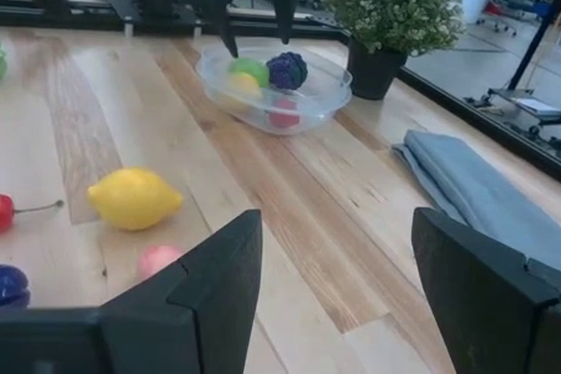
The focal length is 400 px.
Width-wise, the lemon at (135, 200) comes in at 44 millimeters.
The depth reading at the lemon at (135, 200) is 266 millimeters.
